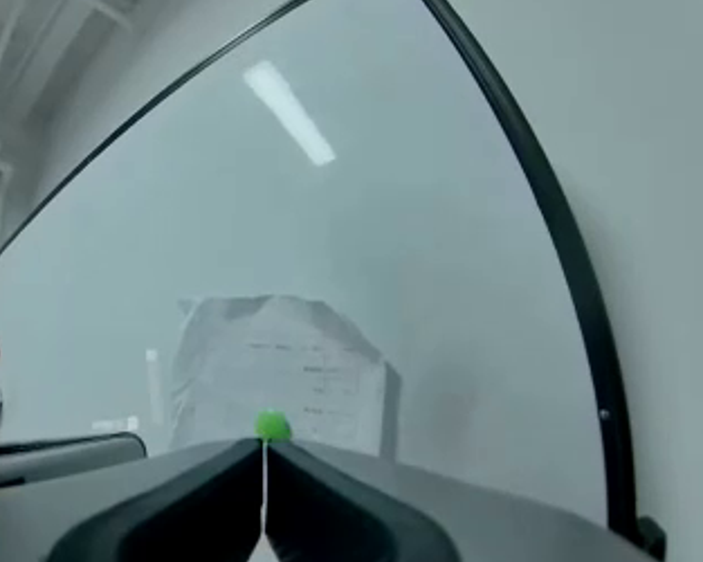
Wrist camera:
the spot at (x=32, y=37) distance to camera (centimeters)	114.5
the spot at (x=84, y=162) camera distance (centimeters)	44.5
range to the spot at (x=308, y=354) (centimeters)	25.8
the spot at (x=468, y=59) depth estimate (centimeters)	25.5
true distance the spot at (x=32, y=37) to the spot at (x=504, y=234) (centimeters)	251.6
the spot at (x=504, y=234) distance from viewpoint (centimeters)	22.9
